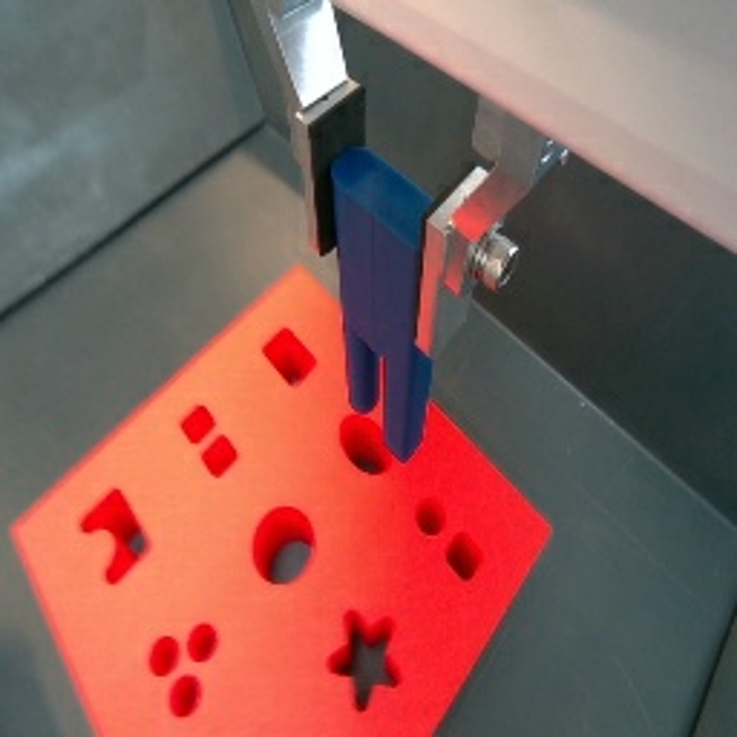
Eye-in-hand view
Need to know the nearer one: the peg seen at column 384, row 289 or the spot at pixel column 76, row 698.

the peg seen at column 384, row 289

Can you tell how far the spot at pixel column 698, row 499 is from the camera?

approximately 0.322 meters

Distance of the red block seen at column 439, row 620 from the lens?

approximately 0.244 meters

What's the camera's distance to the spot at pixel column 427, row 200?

approximately 0.127 meters

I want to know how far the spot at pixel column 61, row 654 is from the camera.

approximately 0.283 meters

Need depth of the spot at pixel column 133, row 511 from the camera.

approximately 0.272 meters

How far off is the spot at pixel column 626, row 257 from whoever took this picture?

approximately 0.287 meters

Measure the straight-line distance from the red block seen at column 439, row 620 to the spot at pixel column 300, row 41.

approximately 0.217 meters

